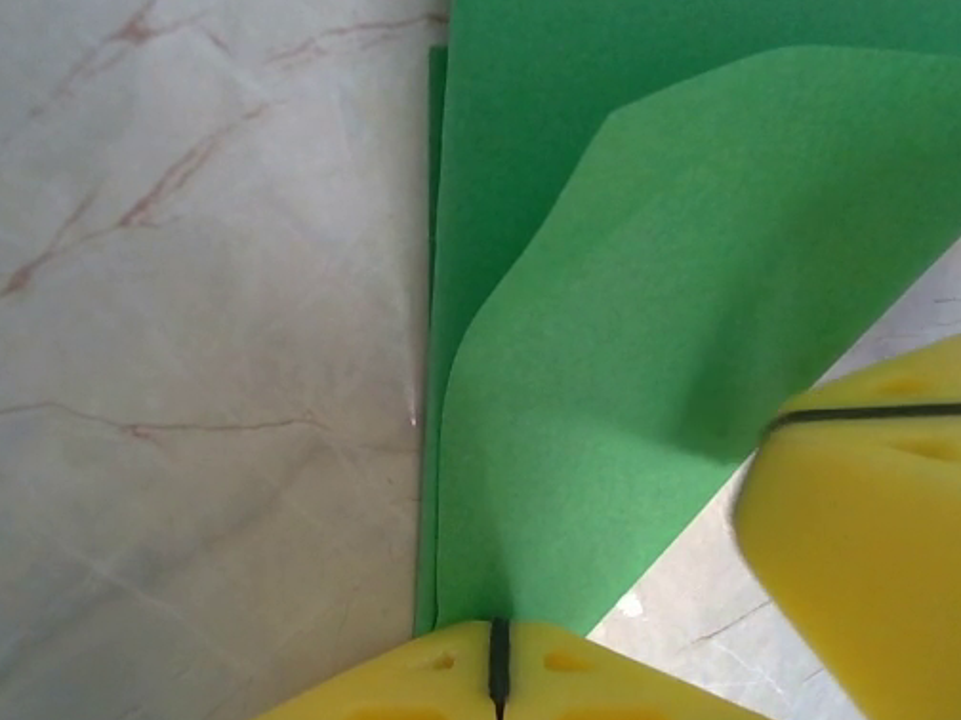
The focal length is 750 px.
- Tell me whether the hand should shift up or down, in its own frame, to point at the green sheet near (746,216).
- Up
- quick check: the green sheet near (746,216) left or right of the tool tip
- Right
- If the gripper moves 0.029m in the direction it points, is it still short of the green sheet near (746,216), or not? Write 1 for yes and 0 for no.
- 0
